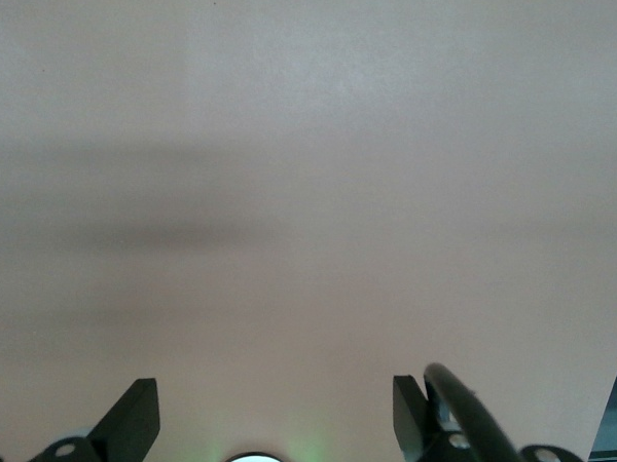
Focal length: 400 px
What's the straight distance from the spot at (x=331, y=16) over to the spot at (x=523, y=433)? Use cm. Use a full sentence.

Taking depth into account, the spot at (x=331, y=16) and the spot at (x=523, y=433) are 80.8 cm apart.

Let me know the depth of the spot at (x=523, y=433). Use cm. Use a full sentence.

From the viewpoint of this photo, the spot at (x=523, y=433) is 76.1 cm away.

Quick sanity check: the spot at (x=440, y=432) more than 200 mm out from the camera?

No

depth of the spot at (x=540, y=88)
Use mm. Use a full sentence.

The distance between the lens and the spot at (x=540, y=88) is 555 mm.

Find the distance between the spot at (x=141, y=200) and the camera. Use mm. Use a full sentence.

Looking through the camera, the spot at (x=141, y=200) is about 532 mm away.

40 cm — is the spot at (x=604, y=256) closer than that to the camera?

No

